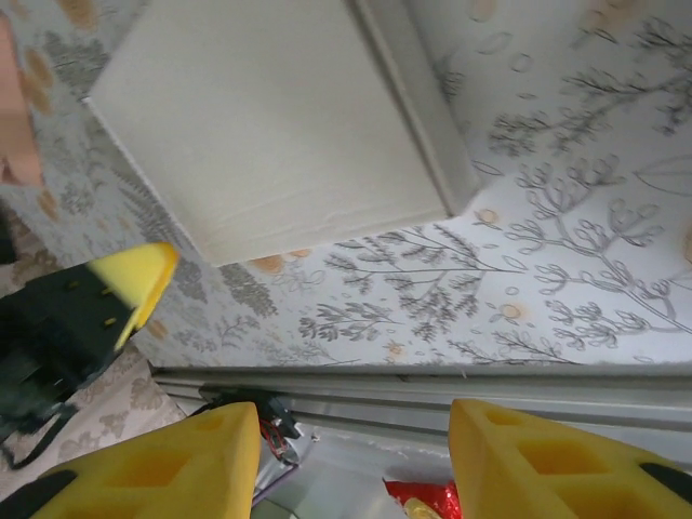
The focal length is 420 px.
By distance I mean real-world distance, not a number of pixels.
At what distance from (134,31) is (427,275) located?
184 millimetres

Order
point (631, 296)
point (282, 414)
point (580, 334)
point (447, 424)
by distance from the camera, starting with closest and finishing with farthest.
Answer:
point (631, 296) → point (580, 334) → point (447, 424) → point (282, 414)

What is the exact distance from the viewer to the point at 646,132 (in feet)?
0.442

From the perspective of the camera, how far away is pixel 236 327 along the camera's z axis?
0.412 m

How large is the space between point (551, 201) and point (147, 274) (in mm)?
218

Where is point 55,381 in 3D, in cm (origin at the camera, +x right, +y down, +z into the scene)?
(-16.2, 6.7, 23.0)

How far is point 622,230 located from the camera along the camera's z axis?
0.157 m

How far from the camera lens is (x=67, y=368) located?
0.231 meters

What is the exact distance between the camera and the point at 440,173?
0.152m

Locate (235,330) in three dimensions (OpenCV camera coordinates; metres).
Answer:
(-0.113, 0.071, 0.420)

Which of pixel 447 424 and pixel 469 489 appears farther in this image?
pixel 447 424

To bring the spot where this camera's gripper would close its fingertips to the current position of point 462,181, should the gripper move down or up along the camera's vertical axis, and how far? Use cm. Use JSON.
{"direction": "up", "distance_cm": 6.6}

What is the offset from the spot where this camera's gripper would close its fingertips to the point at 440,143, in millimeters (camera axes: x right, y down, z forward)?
(32, -78, 62)

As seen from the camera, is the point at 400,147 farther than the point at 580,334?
No

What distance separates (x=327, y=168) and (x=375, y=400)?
0.231 meters

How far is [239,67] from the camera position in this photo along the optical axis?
17.1cm

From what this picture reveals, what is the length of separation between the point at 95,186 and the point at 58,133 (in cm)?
5.4

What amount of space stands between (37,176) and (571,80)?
1.752 feet

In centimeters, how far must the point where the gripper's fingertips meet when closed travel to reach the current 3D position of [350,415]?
31.6

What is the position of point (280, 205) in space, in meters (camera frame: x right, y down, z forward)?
(-0.034, -0.026, 0.210)

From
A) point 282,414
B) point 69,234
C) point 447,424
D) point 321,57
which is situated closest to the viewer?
point 321,57

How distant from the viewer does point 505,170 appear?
169 mm

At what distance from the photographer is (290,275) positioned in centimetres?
30.3

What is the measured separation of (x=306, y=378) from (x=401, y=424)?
0.101 m

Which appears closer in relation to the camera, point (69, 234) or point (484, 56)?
point (484, 56)

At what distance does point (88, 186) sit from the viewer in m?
0.412

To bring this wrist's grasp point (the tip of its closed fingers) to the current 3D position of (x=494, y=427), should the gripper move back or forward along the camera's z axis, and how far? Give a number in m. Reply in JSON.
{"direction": "back", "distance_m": 0.019}
